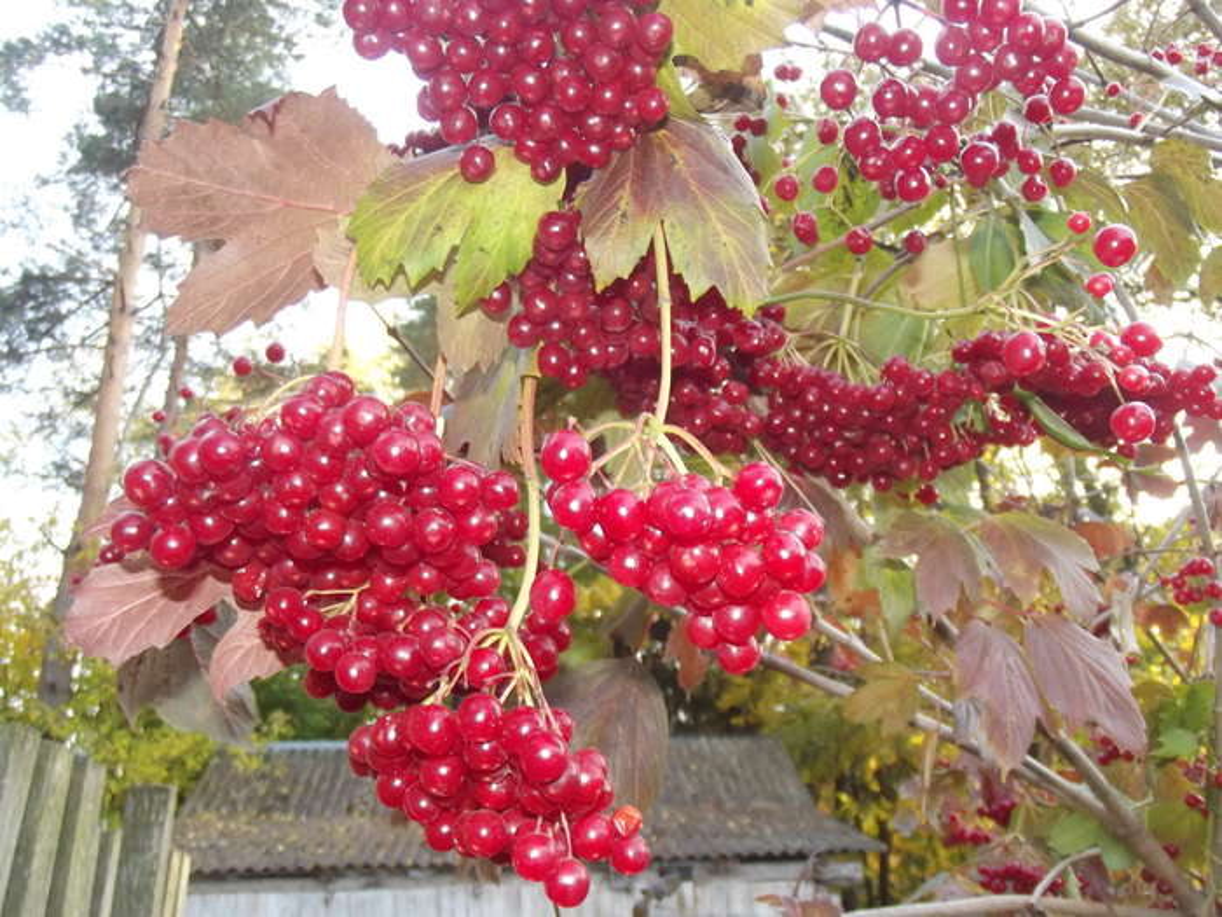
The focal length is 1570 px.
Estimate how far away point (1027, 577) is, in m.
0.599
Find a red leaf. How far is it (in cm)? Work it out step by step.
Location: (255, 201)
Edge pixels: (168, 327), (350, 107)
Apparent size = sqrt((350 - 168)^2 + (327 - 107)^2) = 286 px
Real size ≈ 7.5 cm
Depth = focal length * real size / apparent size = 1570 * 7.5 / 286 = 41.2 cm
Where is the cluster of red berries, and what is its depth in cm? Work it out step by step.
Location: (329, 523)
Edge pixels: (123, 481), (524, 558)
Apparent size = sqrt((524 - 123)^2 + (558 - 481)^2) = 408 px
Real size ≈ 9.3 cm
Depth = focal length * real size / apparent size = 1570 * 9.3 / 408 = 35.8 cm
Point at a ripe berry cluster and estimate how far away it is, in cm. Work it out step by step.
Location: (501, 788)
Edge pixels: (358, 729), (648, 858)
Apparent size = sqrt((648 - 358)^2 + (858 - 729)^2) = 317 px
Real size ≈ 7.0 cm
Depth = focal length * real size / apparent size = 1570 * 7.0 / 317 = 34.7 cm
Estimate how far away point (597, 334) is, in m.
0.414
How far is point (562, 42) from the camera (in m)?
0.371
